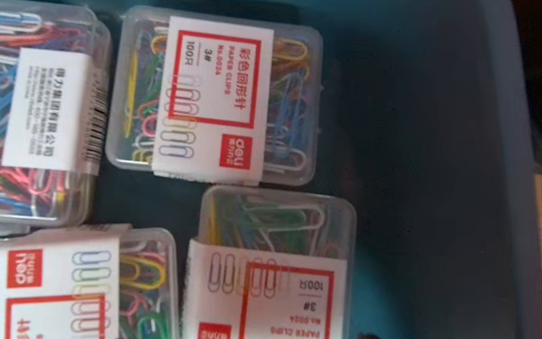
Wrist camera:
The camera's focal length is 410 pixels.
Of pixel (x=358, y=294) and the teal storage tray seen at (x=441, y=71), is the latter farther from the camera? No.
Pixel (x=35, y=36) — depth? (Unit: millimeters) 128
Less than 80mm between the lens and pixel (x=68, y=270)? No.
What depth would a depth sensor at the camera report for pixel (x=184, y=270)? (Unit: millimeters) 151
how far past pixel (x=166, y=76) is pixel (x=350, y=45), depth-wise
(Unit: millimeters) 23
